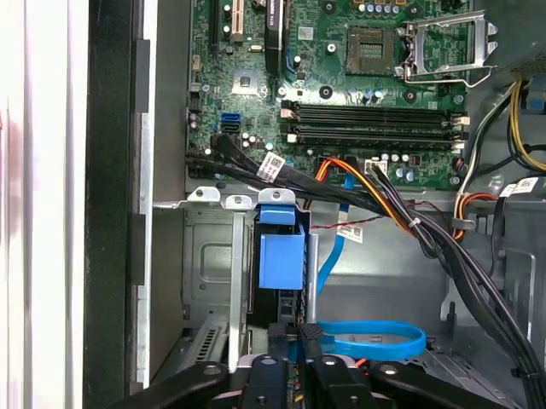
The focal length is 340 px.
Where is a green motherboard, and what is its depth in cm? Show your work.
Location: (342, 51)
Edges: (190, 85), (465, 95)
Size in pixels = sqrt((465 - 190)^2 + (95 - 85)^2) = 275 px
Actual size ≈ 24.5 cm
Distance = focal length * actual size / size in pixels = 340 * 24.5 / 275 = 30.3 cm
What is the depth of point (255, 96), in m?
0.299
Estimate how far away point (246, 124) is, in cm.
29.8
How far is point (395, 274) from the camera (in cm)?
32.2
